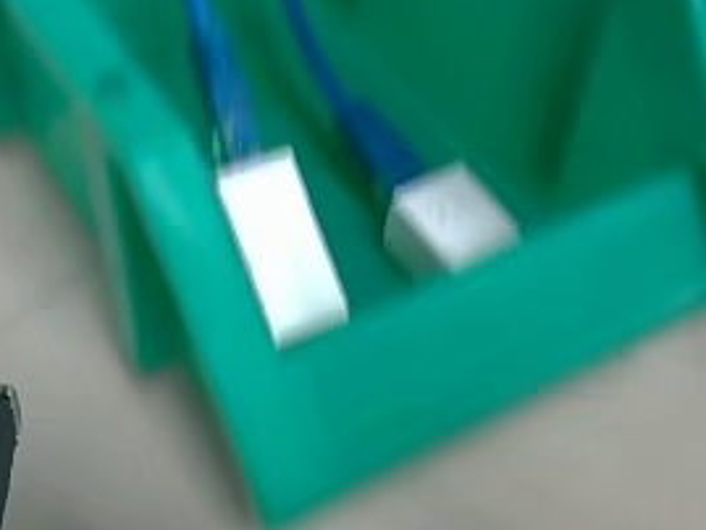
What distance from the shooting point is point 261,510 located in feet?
0.598

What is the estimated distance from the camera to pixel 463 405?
19.3 cm

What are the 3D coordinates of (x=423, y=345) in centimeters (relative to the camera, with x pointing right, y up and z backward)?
(1.3, -1.5, -18.9)

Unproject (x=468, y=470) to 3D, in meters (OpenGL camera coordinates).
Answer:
(0.022, -0.039, -0.197)

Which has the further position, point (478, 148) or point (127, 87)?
point (478, 148)

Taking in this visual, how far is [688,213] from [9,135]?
0.555ft

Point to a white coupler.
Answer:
[282,242]

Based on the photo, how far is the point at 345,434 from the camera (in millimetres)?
185

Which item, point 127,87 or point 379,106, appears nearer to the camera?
point 127,87

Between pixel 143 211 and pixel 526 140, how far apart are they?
10.1 centimetres

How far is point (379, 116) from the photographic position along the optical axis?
261 mm

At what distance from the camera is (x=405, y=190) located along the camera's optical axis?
0.798ft

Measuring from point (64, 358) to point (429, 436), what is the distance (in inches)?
3.24

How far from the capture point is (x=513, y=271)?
0.635ft

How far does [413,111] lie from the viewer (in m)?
0.259

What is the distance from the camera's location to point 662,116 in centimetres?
21.2

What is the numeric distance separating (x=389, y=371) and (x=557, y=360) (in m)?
0.034
